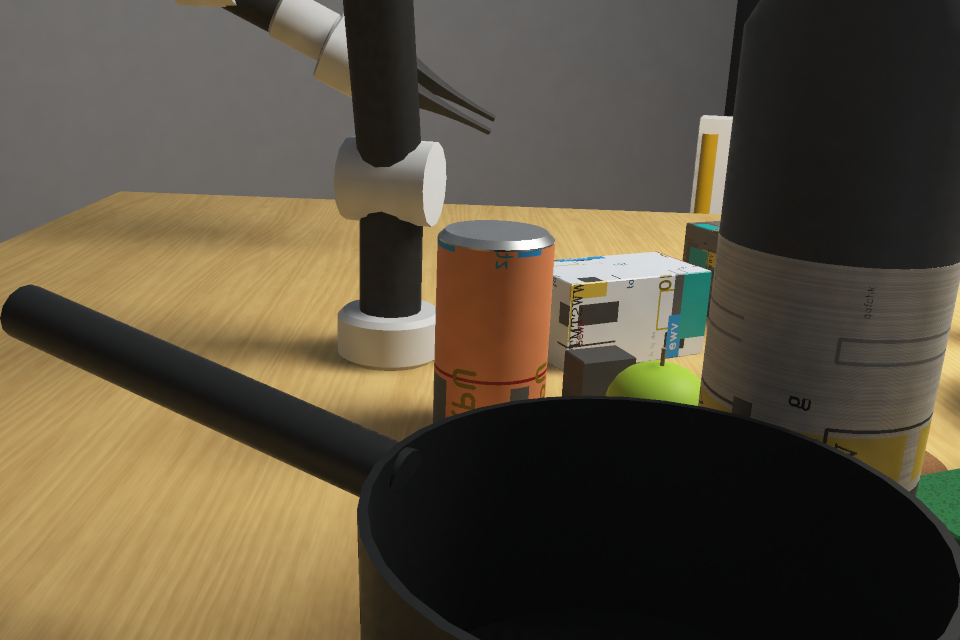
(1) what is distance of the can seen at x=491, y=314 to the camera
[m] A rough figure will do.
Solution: 0.49m
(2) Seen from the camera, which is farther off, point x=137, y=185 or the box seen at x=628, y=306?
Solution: point x=137, y=185
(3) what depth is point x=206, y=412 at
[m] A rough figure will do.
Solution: 0.31m
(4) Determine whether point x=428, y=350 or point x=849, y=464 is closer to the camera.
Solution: point x=849, y=464
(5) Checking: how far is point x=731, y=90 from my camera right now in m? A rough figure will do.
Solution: 4.85m
